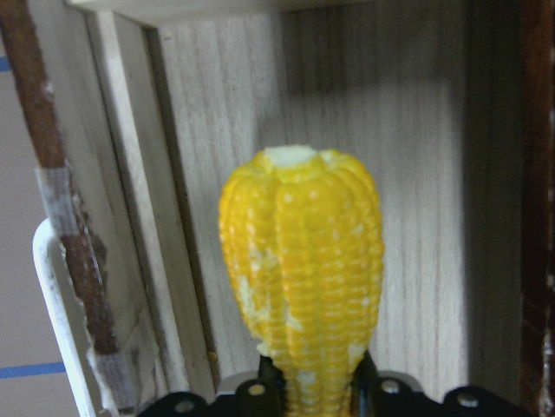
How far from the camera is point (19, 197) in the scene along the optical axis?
0.301 m

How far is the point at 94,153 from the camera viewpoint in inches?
5.02

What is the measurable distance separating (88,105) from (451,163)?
0.156 metres

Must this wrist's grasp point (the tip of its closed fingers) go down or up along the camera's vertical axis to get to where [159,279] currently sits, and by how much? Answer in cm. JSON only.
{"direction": "up", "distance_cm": 3.0}

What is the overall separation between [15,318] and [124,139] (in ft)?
0.867

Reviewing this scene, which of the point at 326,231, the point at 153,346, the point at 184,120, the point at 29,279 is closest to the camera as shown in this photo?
the point at 326,231

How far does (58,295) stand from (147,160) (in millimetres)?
68

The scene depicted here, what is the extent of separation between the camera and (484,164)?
0.190 m

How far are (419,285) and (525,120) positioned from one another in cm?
11.6

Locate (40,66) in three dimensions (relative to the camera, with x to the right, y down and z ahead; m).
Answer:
(-0.063, -0.038, 0.106)

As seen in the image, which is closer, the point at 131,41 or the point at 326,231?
the point at 326,231

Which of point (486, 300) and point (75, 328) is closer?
point (75, 328)

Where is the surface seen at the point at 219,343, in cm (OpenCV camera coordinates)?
(-3.2, 7.0, 21.2)

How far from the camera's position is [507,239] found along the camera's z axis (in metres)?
0.199

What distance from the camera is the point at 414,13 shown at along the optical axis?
173 mm

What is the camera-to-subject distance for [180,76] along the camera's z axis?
0.578 ft

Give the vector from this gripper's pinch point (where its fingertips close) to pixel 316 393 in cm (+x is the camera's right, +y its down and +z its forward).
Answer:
(-0.1, 0.0, -3.5)

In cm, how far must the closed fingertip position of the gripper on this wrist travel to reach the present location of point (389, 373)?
4.6

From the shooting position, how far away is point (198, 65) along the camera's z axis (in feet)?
0.576

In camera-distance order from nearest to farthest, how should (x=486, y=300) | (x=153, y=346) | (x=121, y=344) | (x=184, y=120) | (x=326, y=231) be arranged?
(x=326, y=231)
(x=121, y=344)
(x=153, y=346)
(x=184, y=120)
(x=486, y=300)

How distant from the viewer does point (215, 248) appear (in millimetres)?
198

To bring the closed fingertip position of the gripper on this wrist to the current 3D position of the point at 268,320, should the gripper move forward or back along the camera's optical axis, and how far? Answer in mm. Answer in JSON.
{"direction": "back", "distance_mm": 46}

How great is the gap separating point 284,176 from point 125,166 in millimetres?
71

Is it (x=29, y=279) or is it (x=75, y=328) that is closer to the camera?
(x=75, y=328)

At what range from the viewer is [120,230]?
0.464 feet

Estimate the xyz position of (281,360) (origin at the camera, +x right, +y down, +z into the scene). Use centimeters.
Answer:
(0.0, 4.5, 12.1)

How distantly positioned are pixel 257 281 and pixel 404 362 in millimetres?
147
